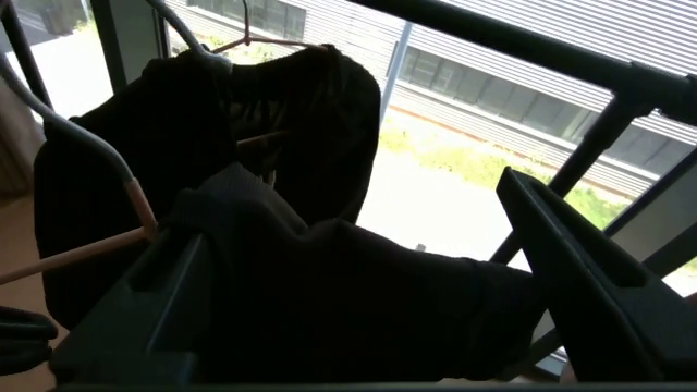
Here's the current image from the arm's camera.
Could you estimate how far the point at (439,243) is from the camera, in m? 1.41
